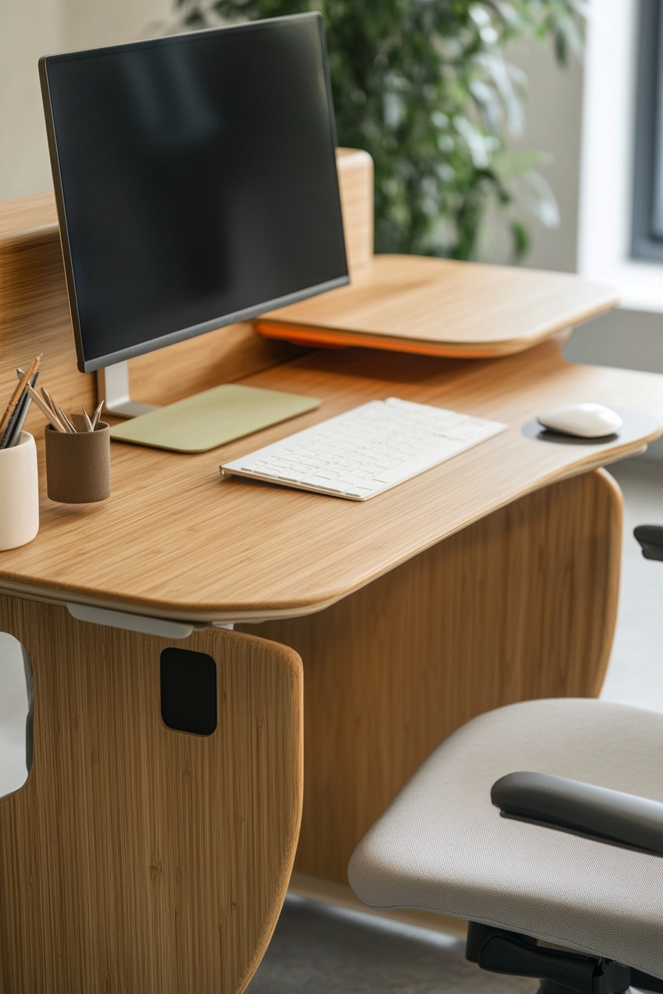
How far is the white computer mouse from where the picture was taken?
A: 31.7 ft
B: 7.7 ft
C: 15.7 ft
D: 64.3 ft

B

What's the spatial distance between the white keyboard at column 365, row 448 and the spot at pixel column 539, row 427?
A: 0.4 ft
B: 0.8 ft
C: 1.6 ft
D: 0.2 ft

B

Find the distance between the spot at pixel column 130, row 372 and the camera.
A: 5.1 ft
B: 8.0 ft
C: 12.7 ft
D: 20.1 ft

B

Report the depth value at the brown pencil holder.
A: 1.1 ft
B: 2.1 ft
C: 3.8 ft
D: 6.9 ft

D

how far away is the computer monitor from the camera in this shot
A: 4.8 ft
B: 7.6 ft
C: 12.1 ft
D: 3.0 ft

B

